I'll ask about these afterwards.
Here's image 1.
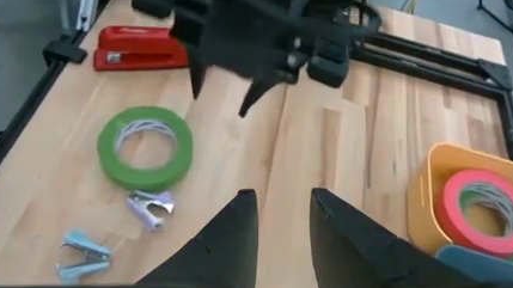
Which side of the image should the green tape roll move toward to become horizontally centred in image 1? right
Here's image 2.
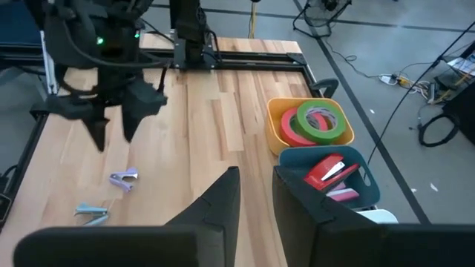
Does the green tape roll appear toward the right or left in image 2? right
